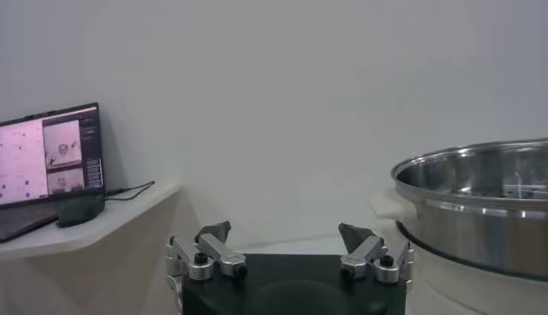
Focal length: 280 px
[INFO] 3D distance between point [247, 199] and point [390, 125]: 15.9 inches
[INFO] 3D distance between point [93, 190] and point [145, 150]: 6.5 inches
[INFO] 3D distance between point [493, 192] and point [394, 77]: 12.9 inches
